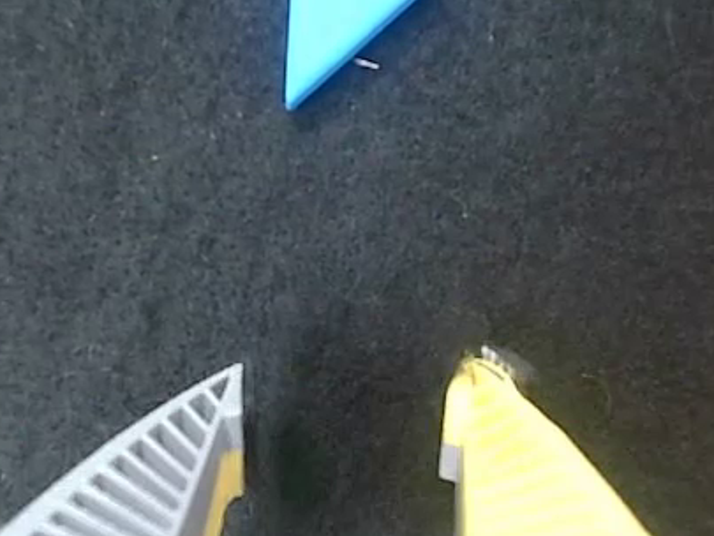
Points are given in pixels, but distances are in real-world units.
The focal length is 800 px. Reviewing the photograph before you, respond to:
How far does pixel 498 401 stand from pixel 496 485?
0.75 inches

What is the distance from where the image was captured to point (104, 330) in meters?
0.137

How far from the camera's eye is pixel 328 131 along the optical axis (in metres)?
0.138

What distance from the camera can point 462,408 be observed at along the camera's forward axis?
0.116 m

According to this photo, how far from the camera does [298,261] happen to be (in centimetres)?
13.8

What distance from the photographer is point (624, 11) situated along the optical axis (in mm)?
140

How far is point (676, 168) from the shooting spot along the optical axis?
141 mm

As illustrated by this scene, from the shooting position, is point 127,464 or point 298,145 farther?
point 298,145

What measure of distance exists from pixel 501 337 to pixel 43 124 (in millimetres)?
87

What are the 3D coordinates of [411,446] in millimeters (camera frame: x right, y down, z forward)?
(9, 31, 140)

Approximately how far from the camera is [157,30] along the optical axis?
136 mm

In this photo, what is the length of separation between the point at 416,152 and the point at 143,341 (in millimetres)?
57

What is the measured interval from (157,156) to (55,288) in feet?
0.096

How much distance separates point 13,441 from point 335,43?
0.088 m

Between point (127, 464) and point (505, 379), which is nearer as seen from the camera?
point (127, 464)

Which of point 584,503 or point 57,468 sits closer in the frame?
point 584,503

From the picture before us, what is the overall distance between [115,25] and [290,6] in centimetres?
3.0

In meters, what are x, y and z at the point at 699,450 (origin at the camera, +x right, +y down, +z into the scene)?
(0.058, 0.031, 0.142)

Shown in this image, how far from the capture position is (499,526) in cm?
9.1

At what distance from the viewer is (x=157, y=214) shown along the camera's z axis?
0.137 metres

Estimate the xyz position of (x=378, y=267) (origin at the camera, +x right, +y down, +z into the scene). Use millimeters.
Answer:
(4, 0, 139)
